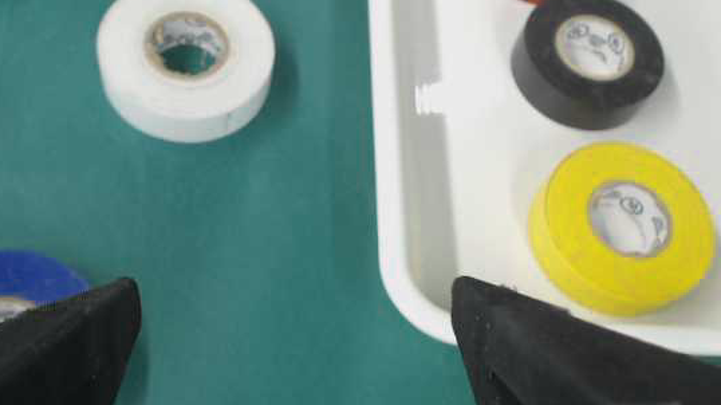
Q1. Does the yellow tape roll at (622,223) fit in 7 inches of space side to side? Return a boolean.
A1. True

